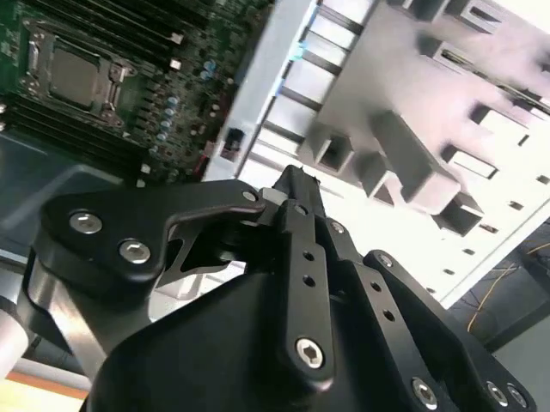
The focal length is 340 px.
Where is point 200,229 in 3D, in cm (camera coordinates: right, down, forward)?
(-2.2, 0.8, 10.2)

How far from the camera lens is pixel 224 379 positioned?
0.061 meters

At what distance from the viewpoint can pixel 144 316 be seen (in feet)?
0.242

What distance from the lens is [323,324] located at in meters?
0.074

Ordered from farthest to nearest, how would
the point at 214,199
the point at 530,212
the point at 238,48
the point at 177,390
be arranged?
the point at 530,212
the point at 238,48
the point at 214,199
the point at 177,390

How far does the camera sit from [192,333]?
6.6cm

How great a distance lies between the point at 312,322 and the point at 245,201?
0.051 meters

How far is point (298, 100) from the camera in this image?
1.132 feet

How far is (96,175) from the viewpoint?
37.3cm

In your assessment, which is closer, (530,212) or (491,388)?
(491,388)

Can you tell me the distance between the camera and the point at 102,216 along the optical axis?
0.079m

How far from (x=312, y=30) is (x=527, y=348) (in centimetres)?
194.3

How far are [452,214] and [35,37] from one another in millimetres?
457

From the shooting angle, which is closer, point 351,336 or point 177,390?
point 177,390

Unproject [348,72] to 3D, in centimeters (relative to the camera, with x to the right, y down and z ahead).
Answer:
(7.1, -12.5, 32.3)

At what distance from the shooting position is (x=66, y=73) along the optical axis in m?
0.315

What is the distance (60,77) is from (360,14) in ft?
0.929

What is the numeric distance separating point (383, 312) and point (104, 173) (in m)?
0.366

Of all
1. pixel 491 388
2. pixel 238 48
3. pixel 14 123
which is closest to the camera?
pixel 491 388

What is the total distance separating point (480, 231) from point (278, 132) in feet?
0.928

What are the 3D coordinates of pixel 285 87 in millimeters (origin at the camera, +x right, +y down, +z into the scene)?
(12, -116, 338)

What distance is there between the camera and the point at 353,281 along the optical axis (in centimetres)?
9.8

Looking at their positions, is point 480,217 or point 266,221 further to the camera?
point 480,217
